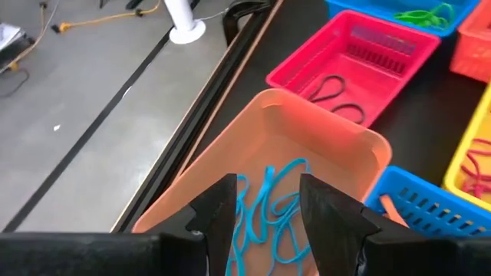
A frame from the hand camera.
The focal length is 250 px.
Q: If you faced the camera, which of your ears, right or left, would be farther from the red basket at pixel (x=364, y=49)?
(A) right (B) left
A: (A) right
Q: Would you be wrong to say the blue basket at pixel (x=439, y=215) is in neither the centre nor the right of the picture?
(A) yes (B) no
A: (A) yes
